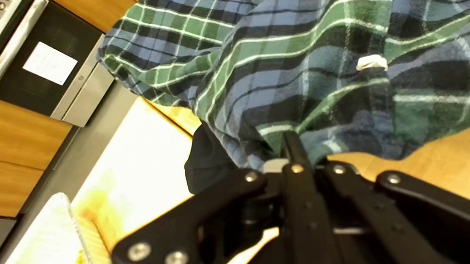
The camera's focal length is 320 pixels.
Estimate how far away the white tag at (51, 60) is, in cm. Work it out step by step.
True size ≈ 22.6 cm
Edge pixels: (43, 77), (57, 50)
Size in the image = sqrt((57 - 43)^2 + (77 - 50)^2) = 30 px
Depth = focal length * true size / size in the image = 320 * 22.6 / 30 = 241.1 cm
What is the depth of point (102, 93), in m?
2.71
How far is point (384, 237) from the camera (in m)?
0.08
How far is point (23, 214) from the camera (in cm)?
283.9
